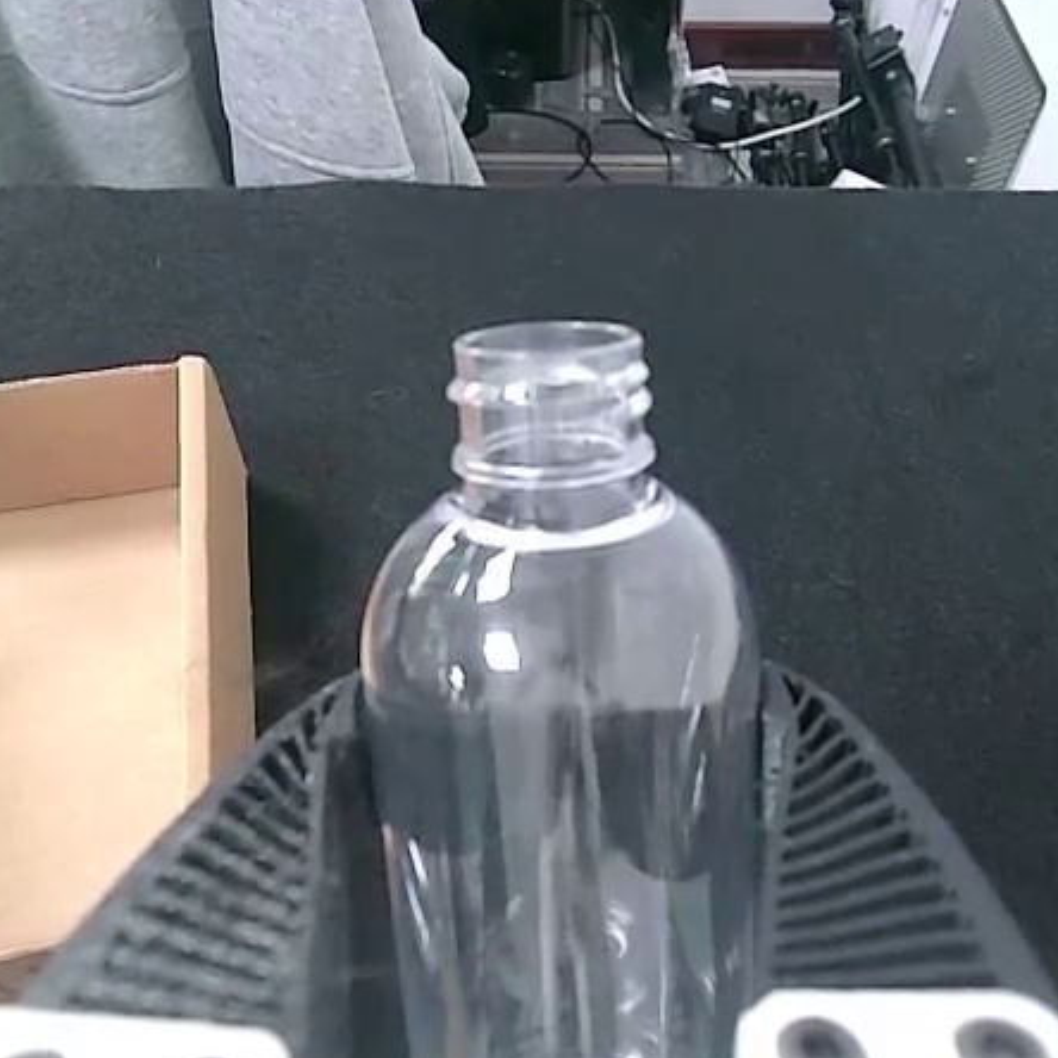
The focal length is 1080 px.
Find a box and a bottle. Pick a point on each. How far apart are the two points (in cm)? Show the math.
Box: pixel (60, 520), depth ~ 33.4 cm
Bottle: pixel (558, 646), depth ~ 12.4 cm
Gap across the image ~ 15.5 cm
Depth gap = 33.4 - 12.4 = 21.0 cm
Total distance = sqrt(gap across the image**2 + depth gap**2) = sqrt(15.5**2 + 21.0**2) = 26.1 cm
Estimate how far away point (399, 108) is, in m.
0.53
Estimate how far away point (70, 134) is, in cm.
54.6
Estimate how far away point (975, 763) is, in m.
0.28
